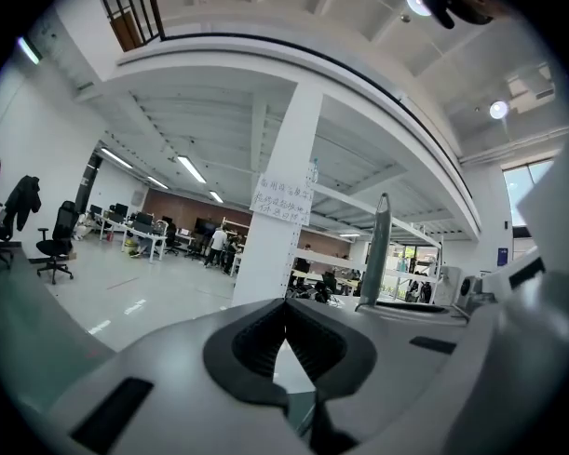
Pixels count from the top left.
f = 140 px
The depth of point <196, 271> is 361.6 centimeters.
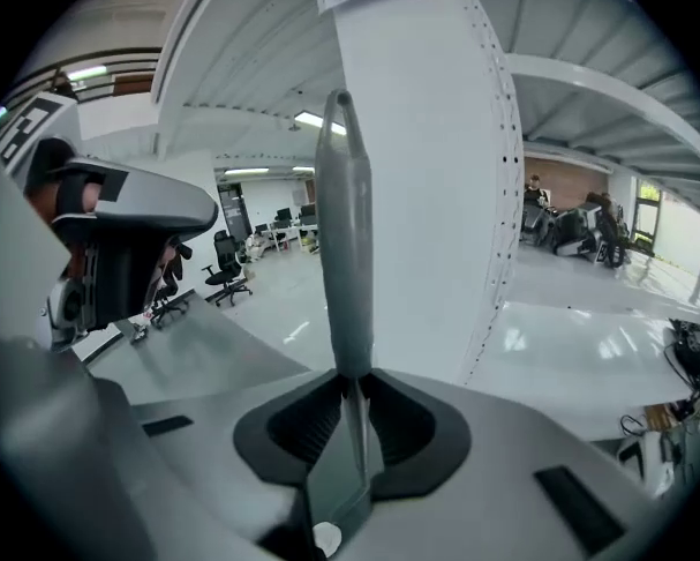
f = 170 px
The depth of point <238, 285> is 293.5 centimeters.
